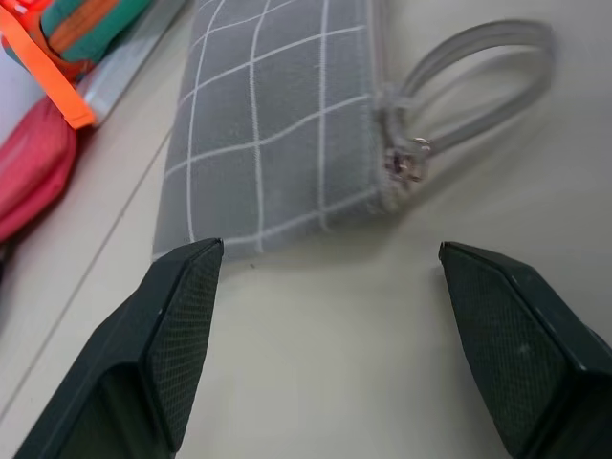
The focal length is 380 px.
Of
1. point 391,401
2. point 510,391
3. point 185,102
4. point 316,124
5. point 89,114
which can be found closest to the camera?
point 510,391

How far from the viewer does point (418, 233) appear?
10.6 centimetres

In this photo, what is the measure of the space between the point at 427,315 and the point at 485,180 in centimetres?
3.9

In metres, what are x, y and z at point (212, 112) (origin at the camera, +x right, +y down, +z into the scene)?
(-0.039, -0.050, 0.159)

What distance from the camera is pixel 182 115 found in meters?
0.173

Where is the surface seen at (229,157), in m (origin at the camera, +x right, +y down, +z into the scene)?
(-0.029, -0.029, 0.148)

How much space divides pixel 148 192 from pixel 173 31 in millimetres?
241

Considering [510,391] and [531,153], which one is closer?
[510,391]

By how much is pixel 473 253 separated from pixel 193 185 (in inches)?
4.46

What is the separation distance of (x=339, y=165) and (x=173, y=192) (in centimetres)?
8.3

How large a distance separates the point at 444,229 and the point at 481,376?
40 millimetres

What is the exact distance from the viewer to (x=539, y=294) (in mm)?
67

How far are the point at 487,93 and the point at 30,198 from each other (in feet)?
1.258

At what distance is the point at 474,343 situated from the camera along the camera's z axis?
83 millimetres

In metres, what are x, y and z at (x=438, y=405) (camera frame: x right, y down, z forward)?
(0.030, 0.039, 0.082)

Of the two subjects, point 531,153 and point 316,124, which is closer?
point 531,153

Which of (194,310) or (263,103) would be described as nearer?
(194,310)

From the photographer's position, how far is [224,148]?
15.1cm

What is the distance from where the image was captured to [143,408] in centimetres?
6.1

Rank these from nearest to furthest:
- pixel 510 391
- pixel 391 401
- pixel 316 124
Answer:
pixel 510 391 → pixel 391 401 → pixel 316 124

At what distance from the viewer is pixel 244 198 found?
5.57 inches

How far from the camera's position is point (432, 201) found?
0.107m

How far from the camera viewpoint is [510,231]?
9.0 centimetres
